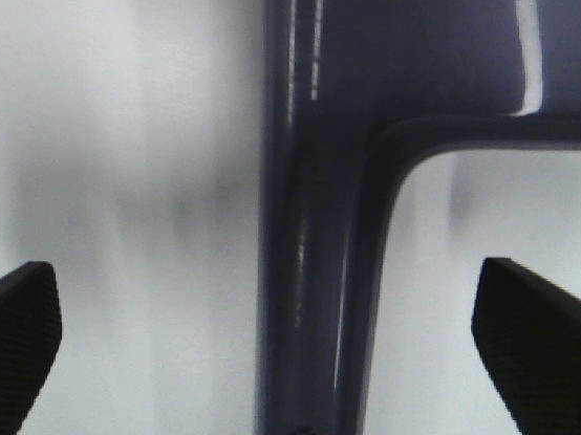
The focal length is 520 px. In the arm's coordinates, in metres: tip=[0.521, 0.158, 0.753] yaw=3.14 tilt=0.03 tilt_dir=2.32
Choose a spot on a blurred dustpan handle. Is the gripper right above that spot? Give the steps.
Blurred dustpan handle: at (314, 247)
Spot straight below the gripper: (263, 218)
Gap right in the picture ≈ 0.016 m
Gap up in the picture ≈ -0.009 m
Picture right, in the arm's axes = (cos(yaw), sin(yaw)) = (cos(3.14), sin(3.14)) = (-1.000, 0.002)
Picture up, in the arm's axes = (-sin(yaw), cos(yaw)) = (-0.002, -1.000)
Move = gap right · picture right + gap up · picture up = 0.016 · (-1.000, 0.002) + (-0.009) · (-0.002, -1.000) = (-0.016, 0.009) m
Target = tip + move = (0.521, 0.158) + (-0.016, 0.009) = (0.505, 0.167) m
Length of the move = √((-0.016)² + 0.009²) = 0.018 m
Lined up (within 0.02 m)? 0.018 < 0.02, so yes
